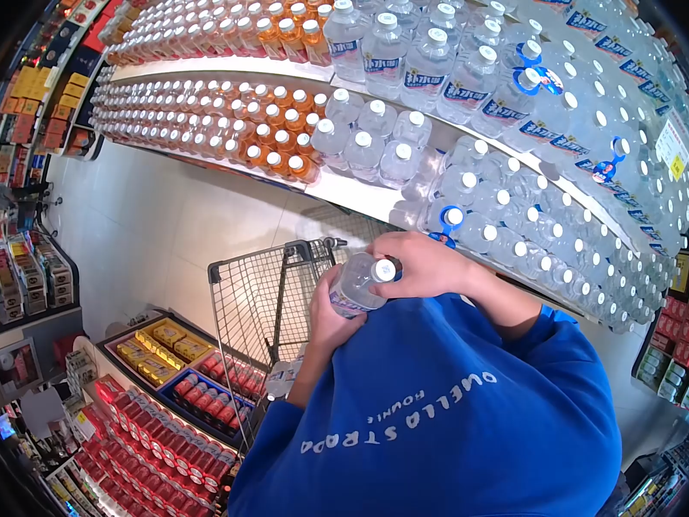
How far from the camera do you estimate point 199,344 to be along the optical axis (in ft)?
4.95

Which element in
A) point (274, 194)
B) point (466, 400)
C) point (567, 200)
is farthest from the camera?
point (274, 194)

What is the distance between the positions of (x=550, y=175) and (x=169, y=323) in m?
2.10

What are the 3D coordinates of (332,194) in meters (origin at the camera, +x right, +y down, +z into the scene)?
(-0.033, -0.177, 0.715)

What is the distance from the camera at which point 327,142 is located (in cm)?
53.3

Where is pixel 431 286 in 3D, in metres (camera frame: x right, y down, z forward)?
(0.109, 0.035, 0.317)

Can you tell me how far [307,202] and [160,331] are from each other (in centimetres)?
129.2

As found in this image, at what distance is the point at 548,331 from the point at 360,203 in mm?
552

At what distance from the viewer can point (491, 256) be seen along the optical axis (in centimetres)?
53.6

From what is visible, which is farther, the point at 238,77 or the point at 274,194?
the point at 274,194

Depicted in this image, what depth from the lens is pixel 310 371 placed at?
1.495 ft

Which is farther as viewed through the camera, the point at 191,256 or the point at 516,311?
the point at 191,256

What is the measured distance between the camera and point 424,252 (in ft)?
1.05

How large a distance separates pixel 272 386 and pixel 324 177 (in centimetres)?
81.8

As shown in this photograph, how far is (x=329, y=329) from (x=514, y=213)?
0.48 metres

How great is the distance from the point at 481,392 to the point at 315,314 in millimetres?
316

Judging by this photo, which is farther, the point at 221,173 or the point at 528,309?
the point at 221,173

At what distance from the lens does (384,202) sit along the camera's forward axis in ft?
2.31

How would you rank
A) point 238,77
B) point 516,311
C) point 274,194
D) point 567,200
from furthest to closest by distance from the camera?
point 274,194
point 238,77
point 567,200
point 516,311

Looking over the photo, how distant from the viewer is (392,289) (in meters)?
0.33

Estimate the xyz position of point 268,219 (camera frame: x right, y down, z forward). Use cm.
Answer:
(-45.8, -23.7, 154.7)

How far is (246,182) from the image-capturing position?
151.9 cm

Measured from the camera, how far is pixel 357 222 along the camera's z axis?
1489mm
